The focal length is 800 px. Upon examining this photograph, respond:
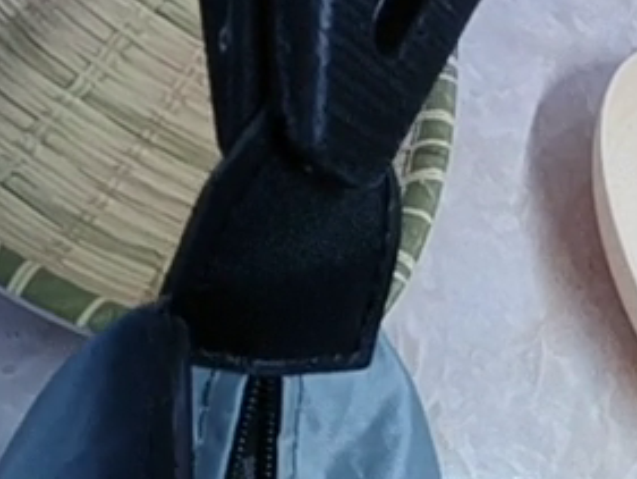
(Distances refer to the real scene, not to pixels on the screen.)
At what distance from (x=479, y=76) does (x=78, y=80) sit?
0.528 feet

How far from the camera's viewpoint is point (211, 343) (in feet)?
0.323

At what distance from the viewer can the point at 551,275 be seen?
27.8 centimetres

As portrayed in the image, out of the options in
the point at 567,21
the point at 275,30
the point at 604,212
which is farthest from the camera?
the point at 567,21

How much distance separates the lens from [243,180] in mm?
88

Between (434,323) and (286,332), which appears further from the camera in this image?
(434,323)

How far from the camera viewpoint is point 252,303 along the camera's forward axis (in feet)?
0.319

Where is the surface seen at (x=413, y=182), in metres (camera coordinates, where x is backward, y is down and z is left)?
(-0.229, -0.016, -0.027)

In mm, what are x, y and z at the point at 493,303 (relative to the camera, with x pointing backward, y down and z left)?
(-262, 21, -58)

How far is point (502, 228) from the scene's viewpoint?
27.9 cm

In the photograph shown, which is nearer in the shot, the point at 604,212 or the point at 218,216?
the point at 218,216

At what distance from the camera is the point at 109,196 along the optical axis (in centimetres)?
22.3

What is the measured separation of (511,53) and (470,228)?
9.8 centimetres

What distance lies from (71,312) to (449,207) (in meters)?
0.145

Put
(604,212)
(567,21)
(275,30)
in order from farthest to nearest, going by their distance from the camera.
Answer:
(567,21) > (604,212) > (275,30)

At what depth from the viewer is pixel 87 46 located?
0.243 meters

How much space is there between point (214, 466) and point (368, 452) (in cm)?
2.3

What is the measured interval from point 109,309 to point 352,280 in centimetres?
9.5

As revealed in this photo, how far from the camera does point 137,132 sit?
238 mm

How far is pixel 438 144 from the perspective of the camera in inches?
9.35

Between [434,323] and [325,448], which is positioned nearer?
[325,448]

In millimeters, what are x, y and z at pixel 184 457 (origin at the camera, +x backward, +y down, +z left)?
(-91, 26, 15)

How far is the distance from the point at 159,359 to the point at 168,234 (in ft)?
0.431
